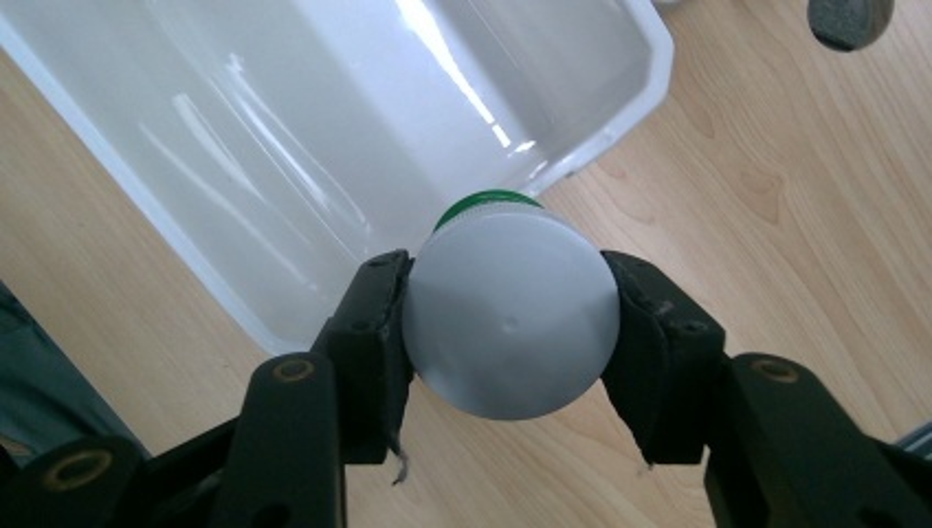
Query: Set the gripper width for the small bottle located at (513, 313): how wide is it? (in cm)
Result: approximately 3.9 centimeters
